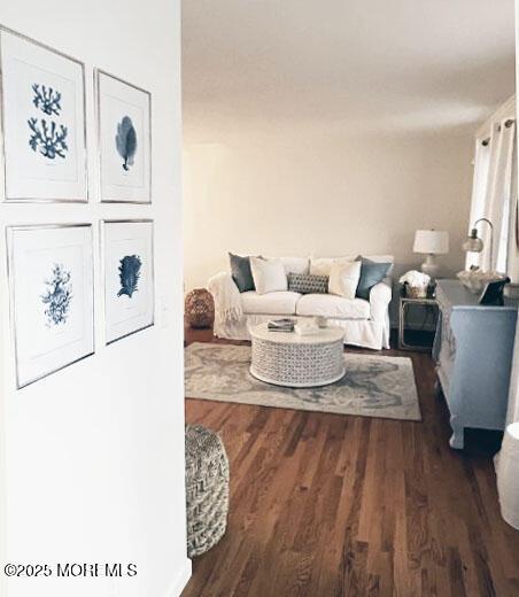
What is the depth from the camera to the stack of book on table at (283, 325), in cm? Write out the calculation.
Edges: (267, 324), (295, 325)
Actual size across the line of sight: about 24.3 cm
Size in the image = sqrt((295 - 267)^2 + (325 - 324)^2) = 28 px
Focal length: about 550 px
Depth = focal length * actual size / size in the image = 550 * 24.3 / 28 = 477.3 cm
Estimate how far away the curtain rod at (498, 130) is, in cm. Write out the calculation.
Edges: (479, 143), (513, 119)
Actual size across the line of sight: about 30.4 cm
Size in the image = sqrt((513 - 479)^2 + (143 - 119)^2) = 42 px
Depth = focal length * actual size / size in the image = 550 * 30.4 / 42 = 398.1 cm
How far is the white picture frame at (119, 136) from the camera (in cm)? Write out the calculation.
Edges: (122, 79), (122, 203)
Actual size across the line of sight: about 35.1 cm
Size in the image = 203 - 79 = 124 px
Depth = focal length * actual size / size in the image = 550 * 35.1 / 124 = 155.7 cm
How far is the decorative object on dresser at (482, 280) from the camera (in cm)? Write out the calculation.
Edges: (456, 276), (506, 276)
Actual size across the line of sight: about 34.2 cm
Size in the image = 506 - 456 = 50 px
Depth = focal length * actual size / size in the image = 550 * 34.2 / 50 = 376.2 cm
